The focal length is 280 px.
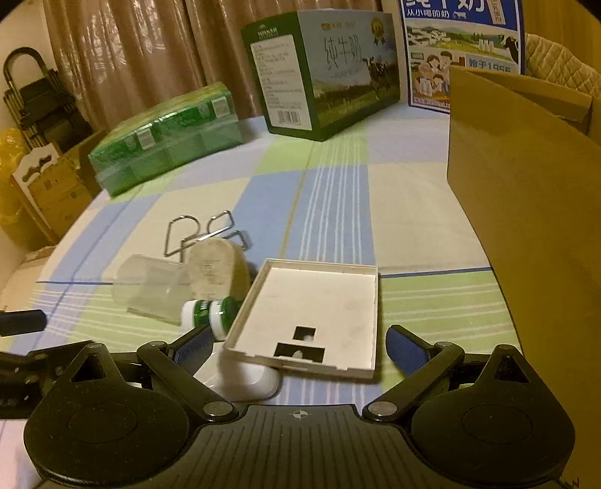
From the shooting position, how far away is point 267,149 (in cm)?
40.8

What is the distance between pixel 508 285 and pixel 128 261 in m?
0.31

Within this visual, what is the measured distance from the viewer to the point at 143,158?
39.5 cm

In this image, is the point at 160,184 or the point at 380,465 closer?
the point at 380,465

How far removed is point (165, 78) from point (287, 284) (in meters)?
1.53

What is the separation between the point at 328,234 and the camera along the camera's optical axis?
0.807ft

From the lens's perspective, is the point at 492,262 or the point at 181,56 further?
the point at 181,56

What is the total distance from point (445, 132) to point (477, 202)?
24.0 cm

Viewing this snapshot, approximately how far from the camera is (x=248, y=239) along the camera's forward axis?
26.3cm

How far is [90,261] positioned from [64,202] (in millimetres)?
938

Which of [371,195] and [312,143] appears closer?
[371,195]

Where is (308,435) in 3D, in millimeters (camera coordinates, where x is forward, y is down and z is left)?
(50, 36, -2)

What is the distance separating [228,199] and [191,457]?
311mm

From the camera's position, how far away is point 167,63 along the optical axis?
108.0cm

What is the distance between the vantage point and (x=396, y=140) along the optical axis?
36.3 centimetres

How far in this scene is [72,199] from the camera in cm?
85.0

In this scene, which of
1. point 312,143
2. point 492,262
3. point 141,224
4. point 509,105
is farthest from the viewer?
point 312,143

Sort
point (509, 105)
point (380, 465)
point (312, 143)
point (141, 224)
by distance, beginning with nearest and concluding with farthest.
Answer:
point (380, 465) → point (509, 105) → point (141, 224) → point (312, 143)

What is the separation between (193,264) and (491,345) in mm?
220

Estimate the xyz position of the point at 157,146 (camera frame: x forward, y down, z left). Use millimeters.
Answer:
(392, -186, 236)

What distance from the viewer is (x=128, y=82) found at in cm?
112.1

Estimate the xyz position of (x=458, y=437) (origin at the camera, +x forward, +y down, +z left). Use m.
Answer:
(0.043, 0.037, -0.033)

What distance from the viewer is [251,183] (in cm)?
33.9
